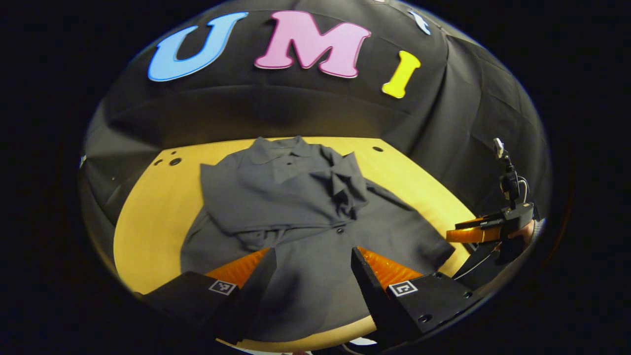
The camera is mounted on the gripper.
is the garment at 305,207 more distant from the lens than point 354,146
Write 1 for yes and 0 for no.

0

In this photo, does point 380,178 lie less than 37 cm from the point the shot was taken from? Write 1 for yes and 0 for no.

0

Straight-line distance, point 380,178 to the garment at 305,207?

342 mm

